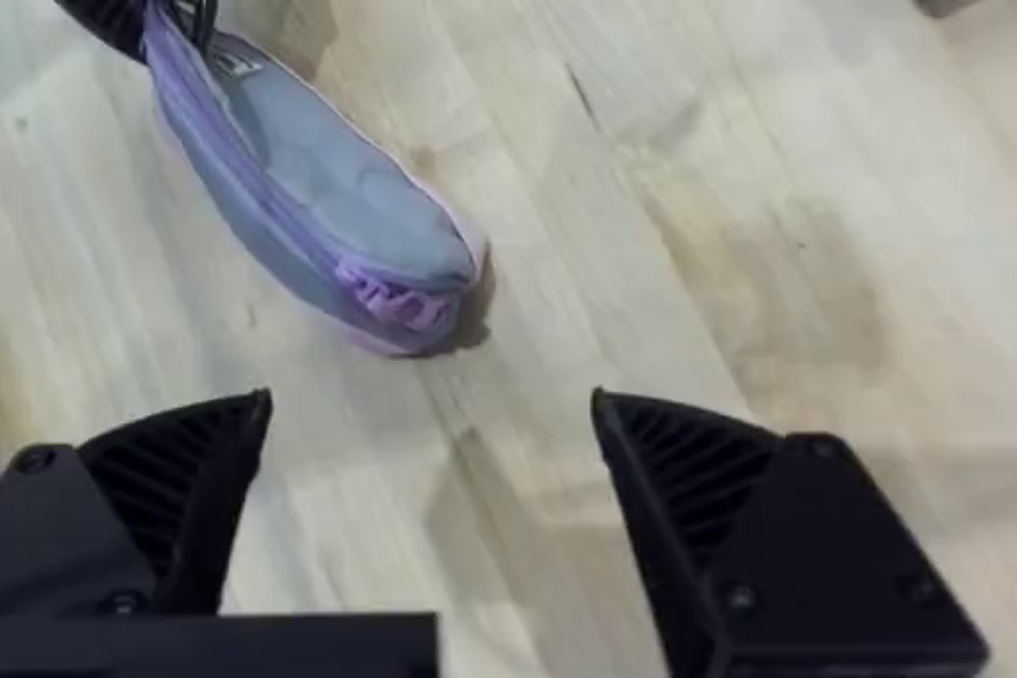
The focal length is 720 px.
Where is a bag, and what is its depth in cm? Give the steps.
Pixel: (349, 232)
Edges: (143, 51), (457, 326)
Apparent span = √((457 - 143)² + (326 - 51)²) = 417 px
True span ≈ 18.6 cm
Depth = focal length × true span / apparent span = 720 × 18.6 / 417 = 32.1 cm
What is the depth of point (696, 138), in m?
0.336
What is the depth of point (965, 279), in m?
0.301
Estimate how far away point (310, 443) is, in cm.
39.1
